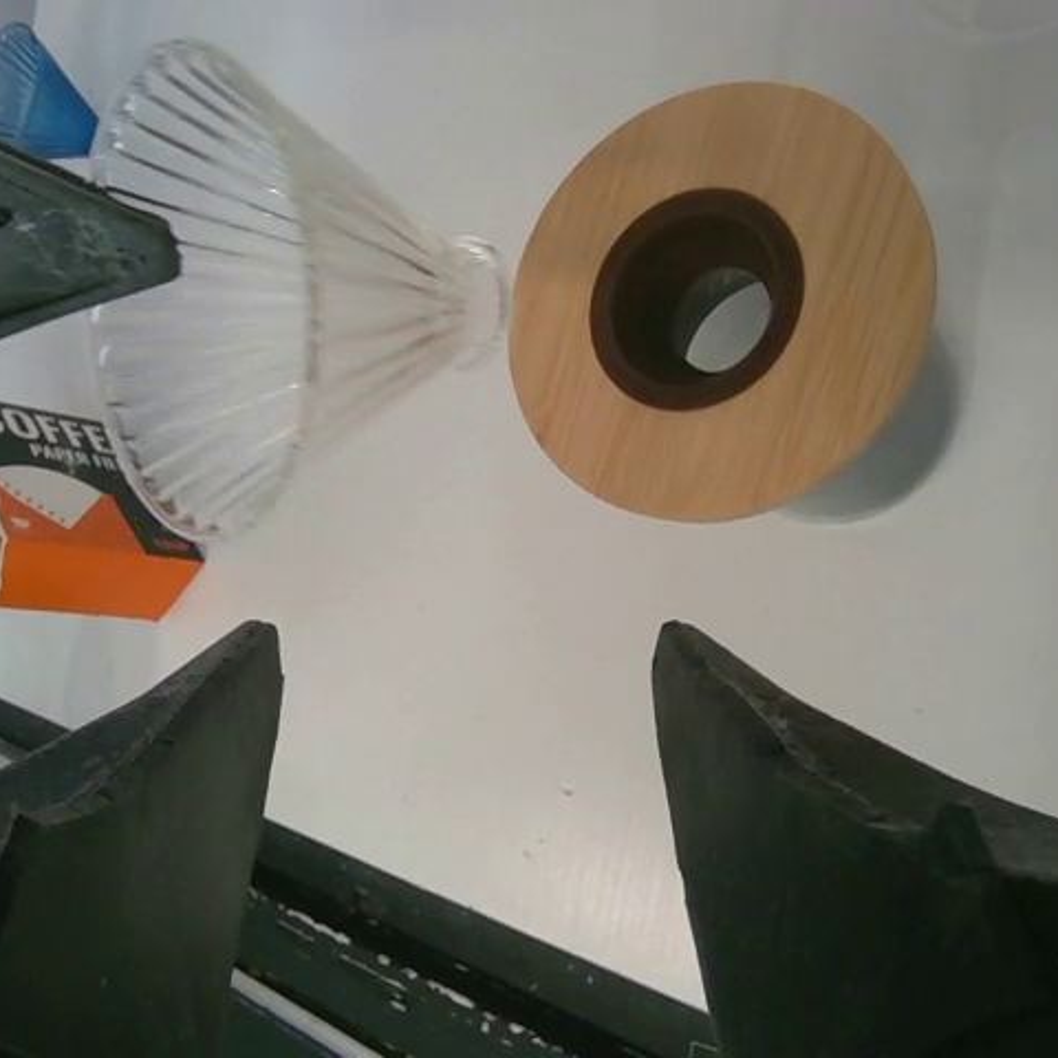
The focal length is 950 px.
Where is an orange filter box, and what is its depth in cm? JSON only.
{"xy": [45, 538], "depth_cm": 50.0}
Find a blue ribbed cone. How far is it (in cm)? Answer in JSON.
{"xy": [25, 104], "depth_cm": 62.4}
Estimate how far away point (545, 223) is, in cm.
28.8
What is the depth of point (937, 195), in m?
0.356
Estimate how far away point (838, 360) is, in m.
0.234
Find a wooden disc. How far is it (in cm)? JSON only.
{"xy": [693, 446], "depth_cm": 25.4}
